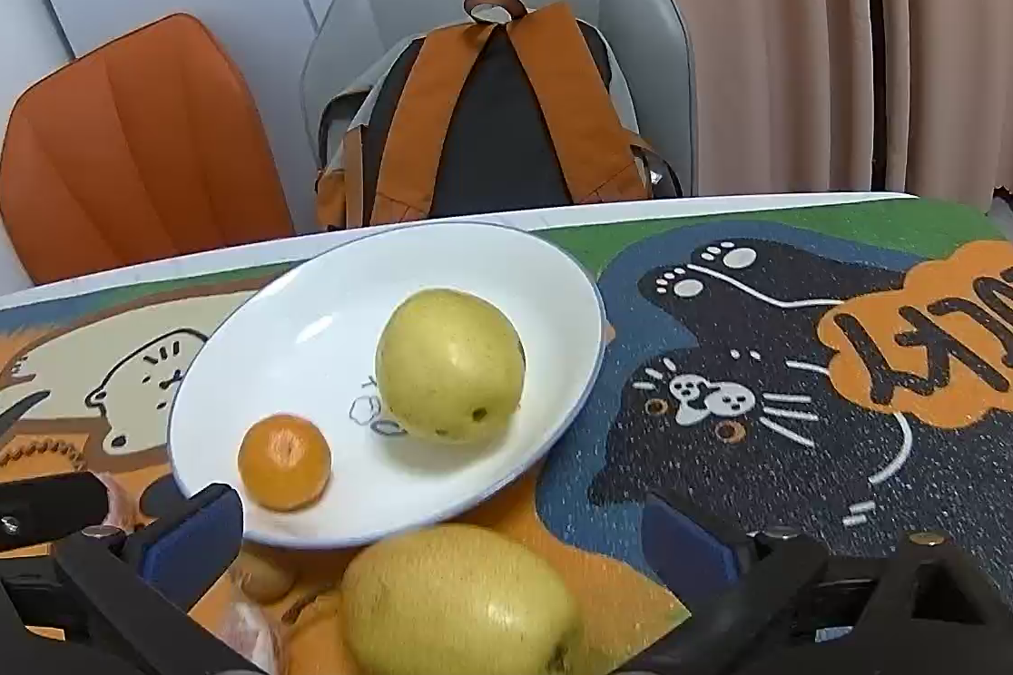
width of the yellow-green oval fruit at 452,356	60 millimeters.
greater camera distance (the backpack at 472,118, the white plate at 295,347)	The backpack.
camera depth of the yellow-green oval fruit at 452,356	261 millimeters.
